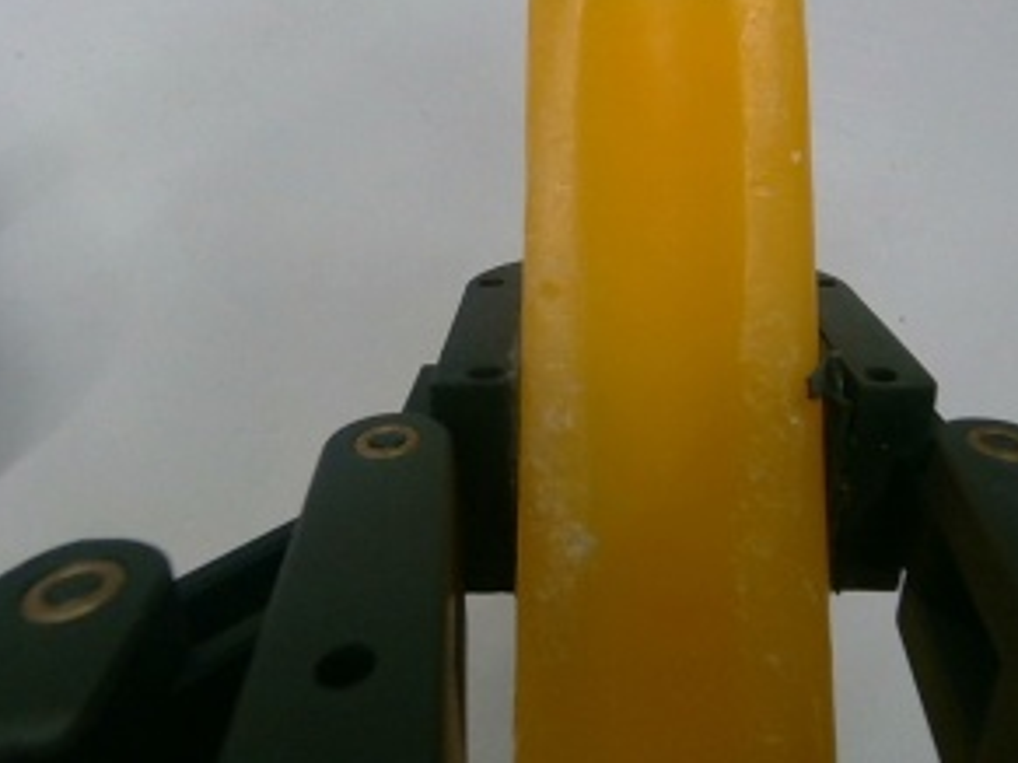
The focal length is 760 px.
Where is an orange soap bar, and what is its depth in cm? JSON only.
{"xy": [669, 589], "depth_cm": 7.9}
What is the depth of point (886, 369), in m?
0.082
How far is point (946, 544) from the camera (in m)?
0.075
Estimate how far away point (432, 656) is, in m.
0.053
